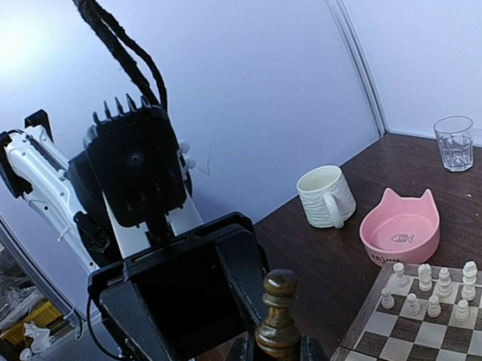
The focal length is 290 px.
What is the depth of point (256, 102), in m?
0.676
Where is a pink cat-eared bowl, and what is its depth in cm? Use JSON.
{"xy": [400, 228], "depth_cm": 44.4}
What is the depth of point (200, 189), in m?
0.668
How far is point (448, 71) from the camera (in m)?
0.533
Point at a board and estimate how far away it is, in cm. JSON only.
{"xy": [397, 357], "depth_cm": 25.8}
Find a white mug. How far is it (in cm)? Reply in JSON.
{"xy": [328, 200], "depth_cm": 49.2}
